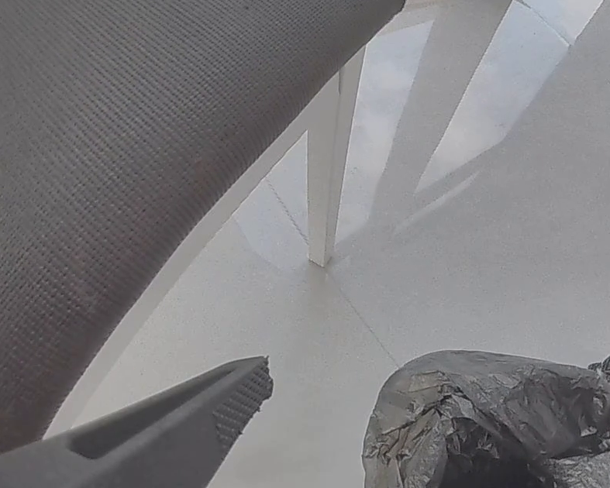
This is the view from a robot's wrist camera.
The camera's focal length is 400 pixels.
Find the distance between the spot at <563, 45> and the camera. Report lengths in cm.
Approximately 73.5 cm.
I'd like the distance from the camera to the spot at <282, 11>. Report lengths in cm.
Looks like 14.3 cm.
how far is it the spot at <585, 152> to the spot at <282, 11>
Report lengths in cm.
About 73.6 cm apart.
